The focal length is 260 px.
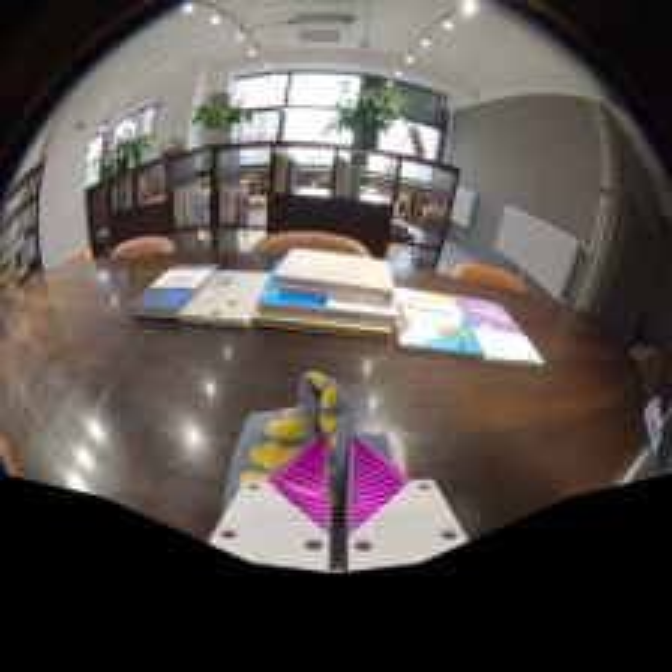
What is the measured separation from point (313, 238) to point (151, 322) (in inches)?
23.13

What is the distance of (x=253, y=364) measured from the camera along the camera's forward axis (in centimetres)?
40.4

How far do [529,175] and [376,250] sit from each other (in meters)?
2.666

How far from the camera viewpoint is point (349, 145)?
1240 millimetres

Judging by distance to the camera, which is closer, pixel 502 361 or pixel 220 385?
pixel 220 385

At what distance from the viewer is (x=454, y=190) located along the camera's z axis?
4.317ft

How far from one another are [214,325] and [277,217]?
1.186 metres

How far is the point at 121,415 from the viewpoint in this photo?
27.5 centimetres

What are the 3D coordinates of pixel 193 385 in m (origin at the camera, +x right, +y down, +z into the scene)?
(-0.216, 0.076, 0.351)

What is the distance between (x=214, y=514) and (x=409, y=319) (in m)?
0.497

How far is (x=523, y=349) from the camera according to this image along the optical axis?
1.642 ft

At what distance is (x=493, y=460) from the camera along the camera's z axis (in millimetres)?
296

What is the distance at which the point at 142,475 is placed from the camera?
8.57 inches

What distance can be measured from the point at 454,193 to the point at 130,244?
1.758 meters

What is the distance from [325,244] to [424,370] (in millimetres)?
587

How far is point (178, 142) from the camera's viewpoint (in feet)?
11.397

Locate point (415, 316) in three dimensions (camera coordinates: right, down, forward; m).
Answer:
(0.173, -0.041, 0.559)

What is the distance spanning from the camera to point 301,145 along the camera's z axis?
1251 millimetres

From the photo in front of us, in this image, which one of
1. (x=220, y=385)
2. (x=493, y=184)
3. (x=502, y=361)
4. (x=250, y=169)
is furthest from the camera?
(x=250, y=169)

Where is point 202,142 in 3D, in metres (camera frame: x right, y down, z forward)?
(-2.987, -4.292, 4.008)

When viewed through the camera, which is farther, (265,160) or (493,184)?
(265,160)

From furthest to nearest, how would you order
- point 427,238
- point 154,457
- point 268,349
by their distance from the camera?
1. point 427,238
2. point 268,349
3. point 154,457

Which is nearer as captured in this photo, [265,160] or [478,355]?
[478,355]
